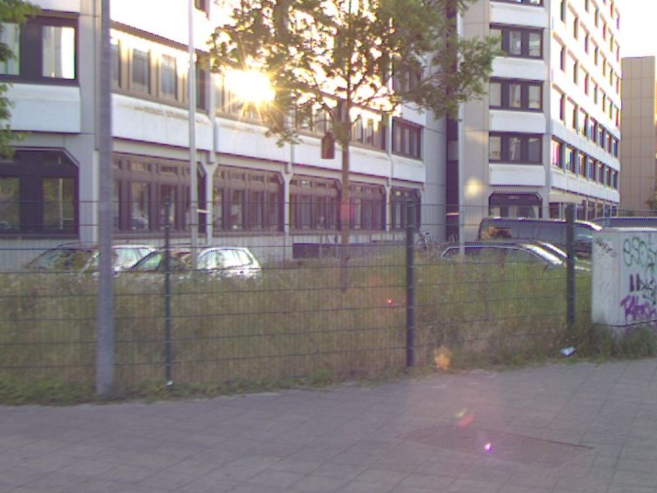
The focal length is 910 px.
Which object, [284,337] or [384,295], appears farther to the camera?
[384,295]

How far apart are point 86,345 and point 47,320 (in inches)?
18.7

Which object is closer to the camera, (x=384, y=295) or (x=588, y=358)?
(x=588, y=358)

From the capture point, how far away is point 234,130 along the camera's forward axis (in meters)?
32.2

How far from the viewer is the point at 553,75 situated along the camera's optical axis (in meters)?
56.5

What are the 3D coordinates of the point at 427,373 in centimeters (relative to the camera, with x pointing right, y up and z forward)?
(98, -120, 893)

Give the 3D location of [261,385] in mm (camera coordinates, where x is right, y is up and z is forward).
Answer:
(-607, -1209, 8302)

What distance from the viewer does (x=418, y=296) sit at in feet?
35.1

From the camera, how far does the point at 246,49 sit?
417 inches

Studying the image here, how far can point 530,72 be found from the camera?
182 ft

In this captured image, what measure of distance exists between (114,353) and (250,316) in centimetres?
148

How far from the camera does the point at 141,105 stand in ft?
89.3

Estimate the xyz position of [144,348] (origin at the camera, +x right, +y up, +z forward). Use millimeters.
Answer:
(-1744, -932, 8718)

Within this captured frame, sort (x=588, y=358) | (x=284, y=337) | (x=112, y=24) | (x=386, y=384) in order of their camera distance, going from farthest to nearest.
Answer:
(x=588, y=358), (x=284, y=337), (x=386, y=384), (x=112, y=24)

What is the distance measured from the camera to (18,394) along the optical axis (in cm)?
772

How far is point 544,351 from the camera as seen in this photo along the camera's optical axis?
10.1 meters

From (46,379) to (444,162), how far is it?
1981 inches

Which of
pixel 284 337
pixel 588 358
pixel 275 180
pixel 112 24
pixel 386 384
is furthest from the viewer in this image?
pixel 275 180

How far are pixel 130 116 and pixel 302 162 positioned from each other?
1216cm

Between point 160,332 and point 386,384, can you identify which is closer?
point 386,384

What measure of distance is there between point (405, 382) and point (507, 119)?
4820 centimetres

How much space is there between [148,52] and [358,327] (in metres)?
20.9

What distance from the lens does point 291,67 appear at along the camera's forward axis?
467 inches
